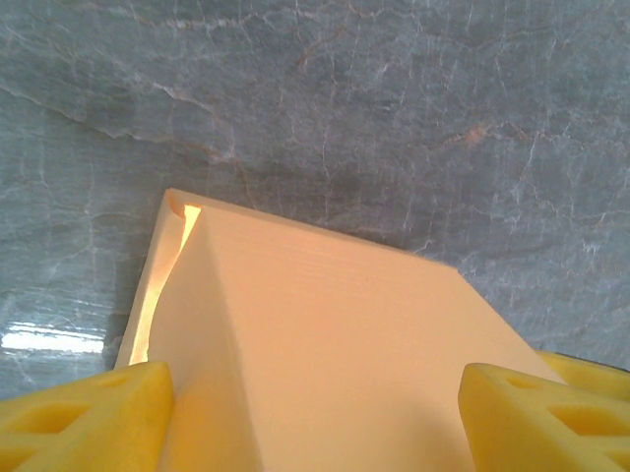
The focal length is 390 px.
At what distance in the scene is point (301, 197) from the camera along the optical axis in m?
0.196

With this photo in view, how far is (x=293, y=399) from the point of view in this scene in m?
0.083

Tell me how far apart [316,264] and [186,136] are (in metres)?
0.078

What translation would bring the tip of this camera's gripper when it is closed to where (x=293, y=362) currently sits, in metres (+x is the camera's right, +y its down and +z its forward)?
(-0.005, -0.005, -0.001)

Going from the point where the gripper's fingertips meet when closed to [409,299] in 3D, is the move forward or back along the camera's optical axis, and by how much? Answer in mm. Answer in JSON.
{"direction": "forward", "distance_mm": 59}

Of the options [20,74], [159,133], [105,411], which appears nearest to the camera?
[105,411]

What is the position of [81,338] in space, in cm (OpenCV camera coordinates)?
(-9.9, 4.4, 16.6)

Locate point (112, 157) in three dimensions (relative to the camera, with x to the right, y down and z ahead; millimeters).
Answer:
(-78, -31, 151)

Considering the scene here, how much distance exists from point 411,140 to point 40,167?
0.579 feet

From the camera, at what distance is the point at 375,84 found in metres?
0.196

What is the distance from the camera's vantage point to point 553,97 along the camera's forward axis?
0.264m

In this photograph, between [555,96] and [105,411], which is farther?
[555,96]

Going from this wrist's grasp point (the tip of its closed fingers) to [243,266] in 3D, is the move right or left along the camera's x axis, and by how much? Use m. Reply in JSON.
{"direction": "left", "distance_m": 0.021}

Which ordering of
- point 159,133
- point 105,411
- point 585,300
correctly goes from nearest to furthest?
1. point 105,411
2. point 159,133
3. point 585,300

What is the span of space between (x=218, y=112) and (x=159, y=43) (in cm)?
3.3

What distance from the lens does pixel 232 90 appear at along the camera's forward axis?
164mm

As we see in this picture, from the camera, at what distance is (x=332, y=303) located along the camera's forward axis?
123mm

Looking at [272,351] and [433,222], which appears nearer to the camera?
[272,351]

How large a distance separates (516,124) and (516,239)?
88mm

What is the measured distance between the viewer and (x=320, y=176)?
19.7 centimetres

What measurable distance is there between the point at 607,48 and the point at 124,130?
12.82 inches

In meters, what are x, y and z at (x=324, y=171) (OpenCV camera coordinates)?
(0.007, -0.033, 0.197)

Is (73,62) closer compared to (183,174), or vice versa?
(73,62)

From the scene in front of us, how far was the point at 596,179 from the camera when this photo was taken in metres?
0.321

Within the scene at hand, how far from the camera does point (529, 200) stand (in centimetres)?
28.6

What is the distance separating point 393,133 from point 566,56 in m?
0.150

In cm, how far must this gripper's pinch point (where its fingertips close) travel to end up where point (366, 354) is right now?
2.1
